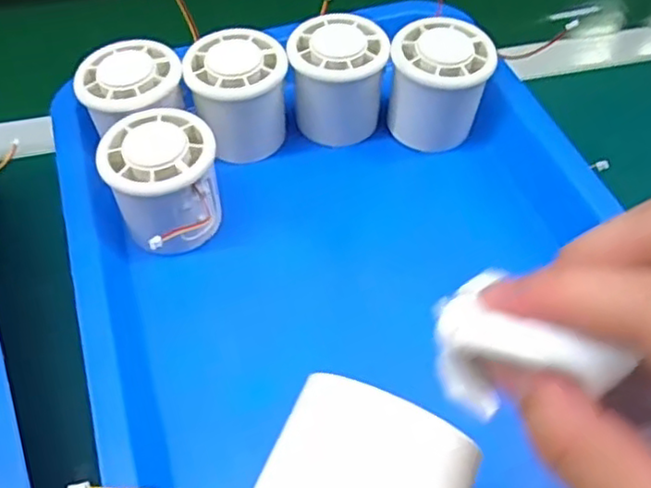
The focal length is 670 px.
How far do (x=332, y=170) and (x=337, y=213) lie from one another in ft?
0.097

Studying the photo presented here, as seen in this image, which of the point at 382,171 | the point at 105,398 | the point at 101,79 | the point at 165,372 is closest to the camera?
the point at 105,398

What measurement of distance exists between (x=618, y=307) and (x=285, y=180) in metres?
0.266

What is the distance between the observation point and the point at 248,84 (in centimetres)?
35.6

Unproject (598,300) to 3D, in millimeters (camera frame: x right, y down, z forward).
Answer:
(63, 13, 155)

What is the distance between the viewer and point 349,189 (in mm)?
393

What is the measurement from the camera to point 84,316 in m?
0.297

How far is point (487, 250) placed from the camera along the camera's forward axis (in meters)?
0.355

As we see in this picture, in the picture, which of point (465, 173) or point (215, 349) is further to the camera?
point (465, 173)

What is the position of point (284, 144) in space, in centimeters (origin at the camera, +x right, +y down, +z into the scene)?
(-2.5, -6.1, 40.8)

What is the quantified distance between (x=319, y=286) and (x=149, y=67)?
0.150 meters

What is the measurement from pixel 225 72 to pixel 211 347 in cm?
14.6

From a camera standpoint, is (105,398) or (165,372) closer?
(105,398)

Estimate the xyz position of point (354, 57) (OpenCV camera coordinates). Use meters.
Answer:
(0.016, -0.102, 0.367)

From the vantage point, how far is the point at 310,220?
384 mm

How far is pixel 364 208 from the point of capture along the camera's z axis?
1.271 ft

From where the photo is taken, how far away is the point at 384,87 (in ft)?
1.294

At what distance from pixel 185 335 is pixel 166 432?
0.170 ft

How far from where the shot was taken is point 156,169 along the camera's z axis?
31.7 cm

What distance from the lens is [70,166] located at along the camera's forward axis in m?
0.352

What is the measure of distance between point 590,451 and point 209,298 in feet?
0.733

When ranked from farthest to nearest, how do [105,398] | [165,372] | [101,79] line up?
[101,79] → [165,372] → [105,398]

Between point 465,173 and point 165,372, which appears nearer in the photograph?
point 165,372
